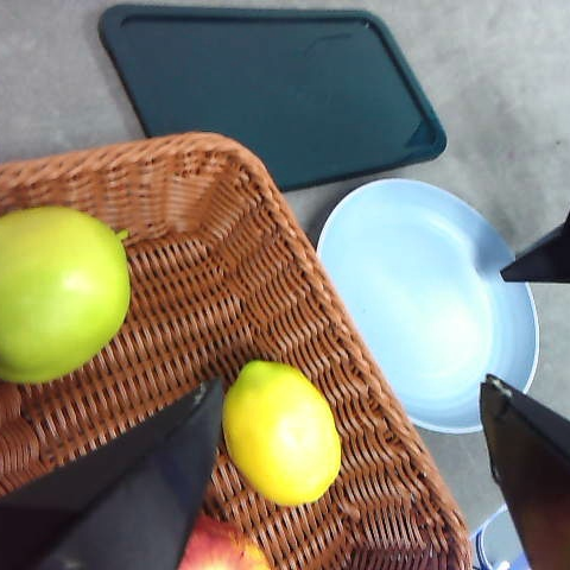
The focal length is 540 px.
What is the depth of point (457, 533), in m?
0.293
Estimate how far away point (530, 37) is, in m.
0.683
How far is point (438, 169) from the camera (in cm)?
50.2
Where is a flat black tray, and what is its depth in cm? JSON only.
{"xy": [274, 89], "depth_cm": 44.0}
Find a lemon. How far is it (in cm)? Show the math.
Location: (279, 431)
Edge pixels: (231, 385), (331, 485)
Size in the image = sqrt((331 - 231)^2 + (485 - 385)^2) = 141 px
Physical size ≈ 7.2 cm
Distance from the camera = focal length * physical size / size in the image = 540 * 7.2 / 141 = 27.6 cm
